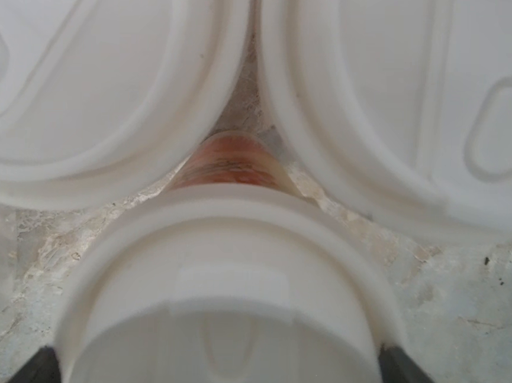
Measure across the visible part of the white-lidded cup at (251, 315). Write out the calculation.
Physical size ≈ 7.7 cm
Edges: (62, 315), (399, 315)
Apparent size = 399 - 62 = 337 px
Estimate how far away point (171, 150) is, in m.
0.085
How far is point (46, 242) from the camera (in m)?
0.281
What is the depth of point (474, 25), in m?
0.069
